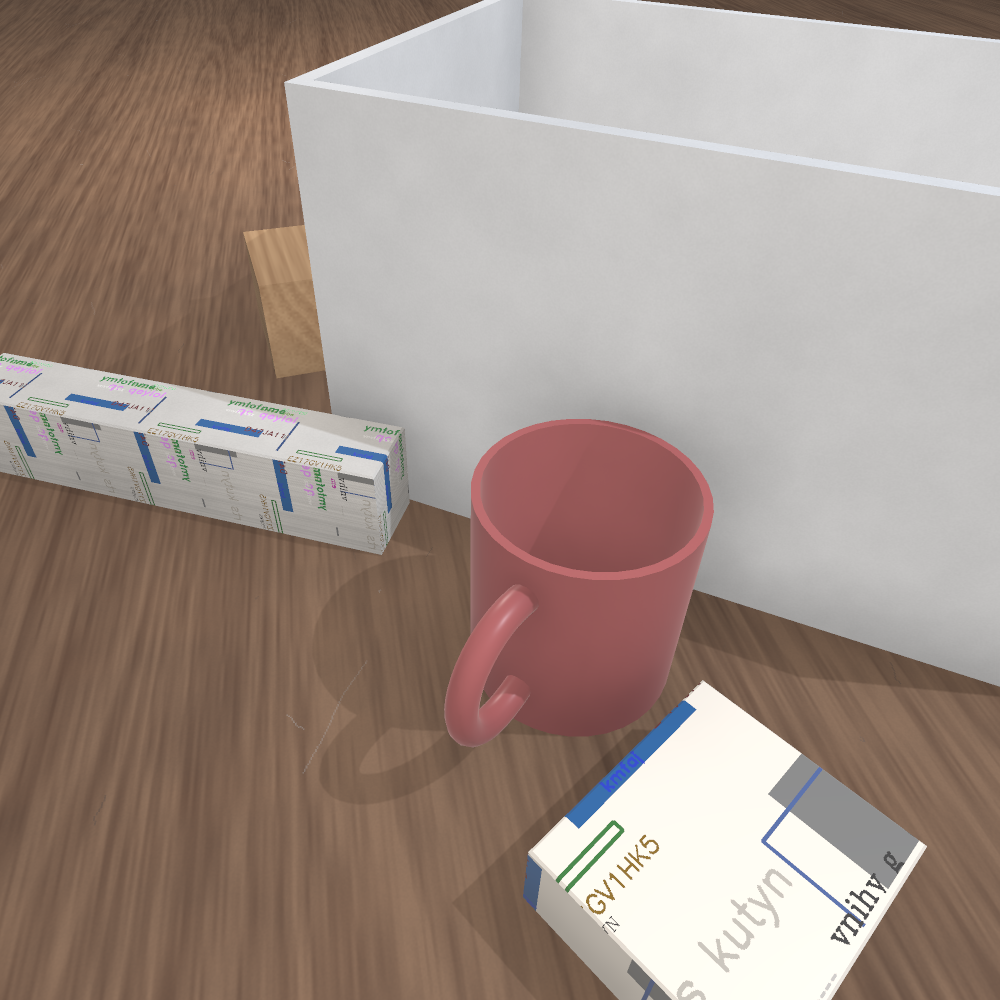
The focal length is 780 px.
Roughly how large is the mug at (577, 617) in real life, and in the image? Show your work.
Real size ≈ 11.0 cm
Opposite edges: (563, 735), (601, 420)
Size in pixels = sqrt((601 - 563)^2 + (735 - 420)^2) = 317 px
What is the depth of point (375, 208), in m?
0.272
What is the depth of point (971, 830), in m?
0.250
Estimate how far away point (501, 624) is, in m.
0.218
